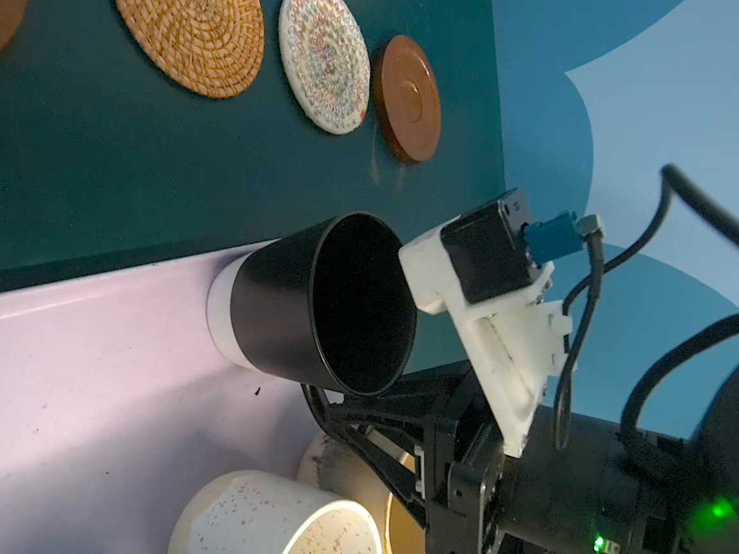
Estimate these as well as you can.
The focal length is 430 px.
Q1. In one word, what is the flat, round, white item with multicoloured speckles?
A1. Coaster

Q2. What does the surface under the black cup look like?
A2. A smooth, pale pinkish-white surface

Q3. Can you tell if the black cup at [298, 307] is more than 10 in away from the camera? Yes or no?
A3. no

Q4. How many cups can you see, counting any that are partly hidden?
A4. Three cups

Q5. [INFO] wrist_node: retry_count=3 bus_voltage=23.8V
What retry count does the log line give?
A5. 3 retries

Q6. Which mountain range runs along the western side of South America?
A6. The Andes run along the western side of South America.

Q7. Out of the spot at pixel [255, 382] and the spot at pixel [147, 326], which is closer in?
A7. Going with the spot at pixel [147, 326].

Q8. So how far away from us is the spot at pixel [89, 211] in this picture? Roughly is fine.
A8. Approximately 8 in.

